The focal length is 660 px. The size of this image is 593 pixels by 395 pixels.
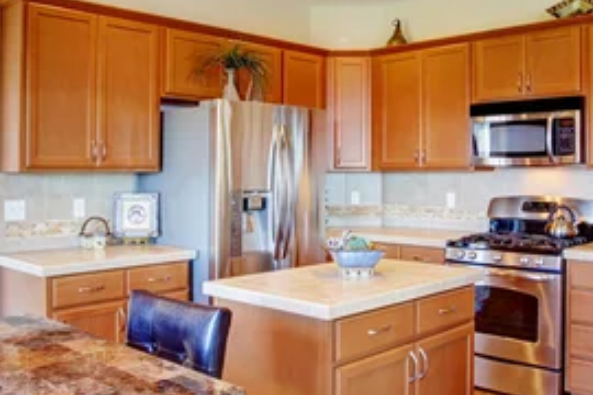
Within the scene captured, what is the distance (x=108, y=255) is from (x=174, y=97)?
1.07m

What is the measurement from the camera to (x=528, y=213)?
444cm

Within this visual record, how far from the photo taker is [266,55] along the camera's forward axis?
451 centimetres

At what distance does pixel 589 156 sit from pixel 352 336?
2.39 metres

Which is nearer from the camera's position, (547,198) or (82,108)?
(82,108)

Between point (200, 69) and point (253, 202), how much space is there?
36.6 inches

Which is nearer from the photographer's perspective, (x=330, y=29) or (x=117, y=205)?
(x=117, y=205)

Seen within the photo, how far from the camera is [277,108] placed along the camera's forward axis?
4.12m

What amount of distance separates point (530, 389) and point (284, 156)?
80.0 inches

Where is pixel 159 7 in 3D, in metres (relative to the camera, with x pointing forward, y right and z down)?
(4.39, -0.92, -1.28)

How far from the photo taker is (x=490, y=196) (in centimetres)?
470

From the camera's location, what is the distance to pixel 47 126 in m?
3.53

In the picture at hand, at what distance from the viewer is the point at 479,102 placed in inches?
173

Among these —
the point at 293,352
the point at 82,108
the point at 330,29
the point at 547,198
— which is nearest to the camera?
the point at 293,352

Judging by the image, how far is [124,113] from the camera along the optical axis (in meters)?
3.82

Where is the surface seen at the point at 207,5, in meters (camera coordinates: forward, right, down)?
(4.66, -0.63, -1.38)

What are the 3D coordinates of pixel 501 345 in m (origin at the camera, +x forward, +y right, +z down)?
(3.97, 1.25, 0.89)

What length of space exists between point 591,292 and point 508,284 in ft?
1.56

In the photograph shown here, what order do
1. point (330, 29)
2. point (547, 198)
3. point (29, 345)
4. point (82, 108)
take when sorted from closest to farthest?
1. point (29, 345)
2. point (82, 108)
3. point (547, 198)
4. point (330, 29)

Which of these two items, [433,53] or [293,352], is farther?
[433,53]

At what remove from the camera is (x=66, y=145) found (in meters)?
3.61

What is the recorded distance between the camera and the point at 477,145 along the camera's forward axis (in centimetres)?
441

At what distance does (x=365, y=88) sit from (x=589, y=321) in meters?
2.32
